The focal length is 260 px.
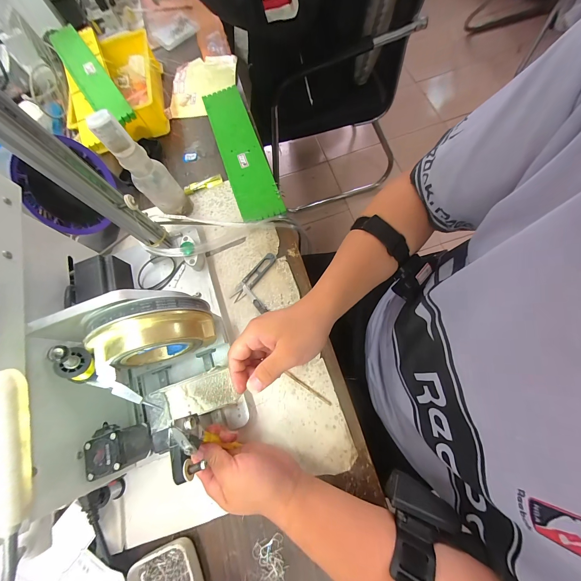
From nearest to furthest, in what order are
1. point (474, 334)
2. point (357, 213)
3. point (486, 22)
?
point (474, 334), point (357, 213), point (486, 22)

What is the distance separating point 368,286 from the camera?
346mm

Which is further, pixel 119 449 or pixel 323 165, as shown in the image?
pixel 323 165

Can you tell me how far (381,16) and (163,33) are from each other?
1.849 feet

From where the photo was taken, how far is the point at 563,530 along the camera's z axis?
0.587ft

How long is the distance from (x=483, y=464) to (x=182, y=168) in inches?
25.60

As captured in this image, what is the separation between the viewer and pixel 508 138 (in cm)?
22.5

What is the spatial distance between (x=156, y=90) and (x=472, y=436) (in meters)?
0.775

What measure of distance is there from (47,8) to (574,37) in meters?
0.928

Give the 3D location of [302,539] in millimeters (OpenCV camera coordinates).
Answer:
(12, 251, 263)

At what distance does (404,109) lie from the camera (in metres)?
1.253

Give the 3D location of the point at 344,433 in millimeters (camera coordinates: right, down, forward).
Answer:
(75, 200, 364)

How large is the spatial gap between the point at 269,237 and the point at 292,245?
0.047 meters

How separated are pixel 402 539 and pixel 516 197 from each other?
0.337 metres

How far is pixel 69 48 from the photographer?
0.518 m

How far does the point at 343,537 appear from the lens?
260mm

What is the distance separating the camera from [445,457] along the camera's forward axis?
292 millimetres

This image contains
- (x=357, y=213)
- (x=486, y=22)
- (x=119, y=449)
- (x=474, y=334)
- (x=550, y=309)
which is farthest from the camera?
(x=486, y=22)

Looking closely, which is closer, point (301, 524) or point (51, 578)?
point (301, 524)

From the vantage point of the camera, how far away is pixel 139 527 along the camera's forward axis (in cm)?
36.2

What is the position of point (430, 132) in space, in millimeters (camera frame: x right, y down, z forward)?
(672, -759, 1247)

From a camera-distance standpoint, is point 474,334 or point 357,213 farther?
point 357,213

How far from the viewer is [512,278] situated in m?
0.212
